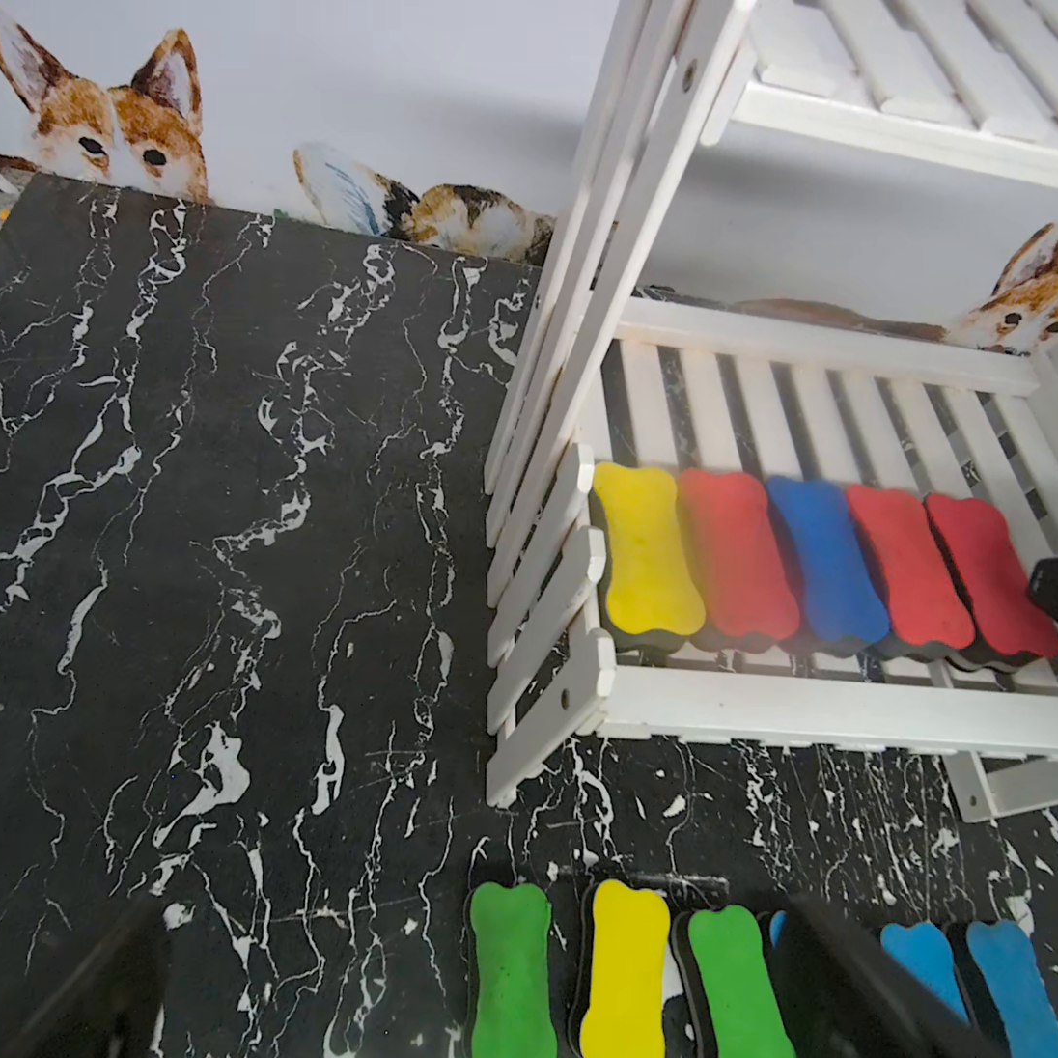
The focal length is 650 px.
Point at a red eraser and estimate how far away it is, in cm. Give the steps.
Pixel: (750, 600)
Edges: (722, 474), (760, 643)
Span in the image = sqrt((760 - 722)^2 + (643 - 474)^2) = 173 px
True span: about 6.8 cm
Distance = focal length * true span / span in the image = 650 * 6.8 / 173 = 25.5 cm
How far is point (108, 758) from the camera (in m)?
0.32
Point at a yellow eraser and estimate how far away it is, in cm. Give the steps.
Pixel: (622, 1027)
Edges: (589, 977), (661, 984)
Span in the image = sqrt((661 - 589)^2 + (984 - 977)^2) = 72 px
True span: about 3.4 cm
Distance = focal length * true span / span in the image = 650 * 3.4 / 72 = 30.7 cm
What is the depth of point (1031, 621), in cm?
25.5
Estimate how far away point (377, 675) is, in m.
0.36
